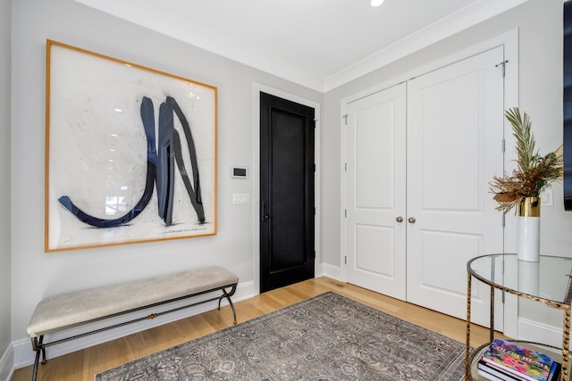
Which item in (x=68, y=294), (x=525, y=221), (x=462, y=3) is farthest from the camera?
(x=462, y=3)

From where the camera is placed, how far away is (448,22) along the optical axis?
2.39 metres

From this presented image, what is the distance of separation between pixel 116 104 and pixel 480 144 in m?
3.10

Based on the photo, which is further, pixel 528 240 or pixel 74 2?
pixel 74 2

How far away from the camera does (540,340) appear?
1.91m

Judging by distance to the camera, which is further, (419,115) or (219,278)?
(419,115)

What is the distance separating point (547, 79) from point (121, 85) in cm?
328

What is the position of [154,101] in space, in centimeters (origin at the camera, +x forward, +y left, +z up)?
(225, 116, 78)

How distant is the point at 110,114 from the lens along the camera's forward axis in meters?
2.05

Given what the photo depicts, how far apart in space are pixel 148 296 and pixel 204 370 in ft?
2.11

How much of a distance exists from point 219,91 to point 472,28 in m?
2.43

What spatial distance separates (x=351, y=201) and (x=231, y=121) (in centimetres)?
178

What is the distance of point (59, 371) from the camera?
5.53 feet

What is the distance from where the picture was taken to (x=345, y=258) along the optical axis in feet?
11.1

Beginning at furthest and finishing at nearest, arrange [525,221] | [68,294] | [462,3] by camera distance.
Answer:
1. [462,3]
2. [68,294]
3. [525,221]

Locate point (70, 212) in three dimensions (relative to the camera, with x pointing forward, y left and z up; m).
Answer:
(1.90, 1.59, -0.16)

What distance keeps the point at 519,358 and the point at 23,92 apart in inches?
136

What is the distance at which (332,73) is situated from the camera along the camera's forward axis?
3.45 metres

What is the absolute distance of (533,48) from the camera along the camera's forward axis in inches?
77.5

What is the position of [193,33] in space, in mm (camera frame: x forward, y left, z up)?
(2486, 895, 1523)

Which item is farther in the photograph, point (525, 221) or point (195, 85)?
point (195, 85)

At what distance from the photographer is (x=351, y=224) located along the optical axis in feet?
10.9

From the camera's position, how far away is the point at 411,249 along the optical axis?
8.93 ft
